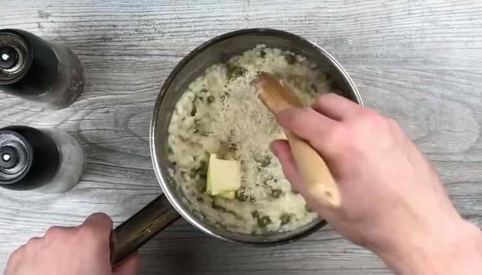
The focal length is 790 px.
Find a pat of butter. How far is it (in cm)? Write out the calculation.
Pixel: (223, 177)
Edge pixels: (222, 159), (224, 197)
Size in pixels = sqrt((224 - 222)^2 + (197 - 159)^2) = 38 px
True size ≈ 3.8 cm
Depth = focal length * true size / size in pixels = 790 * 3.8 / 38 = 79.0 cm
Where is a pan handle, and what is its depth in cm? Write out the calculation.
Pixel: (141, 228)
Edge pixels: (110, 254), (170, 204)
Size in pixels = sqrt((170 - 110)^2 + (254 - 204)^2) = 78 px
True size ≈ 7.5 cm
Depth = focal length * true size / size in pixels = 790 * 7.5 / 78 = 76.0 cm
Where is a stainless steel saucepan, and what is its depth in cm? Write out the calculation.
Pixel: (159, 140)
Edge pixels: (115, 263), (285, 32)
Size in pixels = sqrt((285 - 115)^2 + (263 - 32)^2) = 287 px
True size ≈ 28.0 cm
Depth = focal length * true size / size in pixels = 790 * 28.0 / 287 = 77.1 cm
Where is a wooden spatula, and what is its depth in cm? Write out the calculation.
Pixel: (299, 145)
Edge pixels: (261, 72), (333, 207)
Size in pixels = sqrt((333 - 261)^2 + (207 - 72)^2) = 153 px
True size ≈ 12.0 cm
Depth = focal length * true size / size in pixels = 790 * 12.0 / 153 = 62.0 cm
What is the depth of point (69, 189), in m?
0.867
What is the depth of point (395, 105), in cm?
84.5
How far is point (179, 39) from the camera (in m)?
0.868
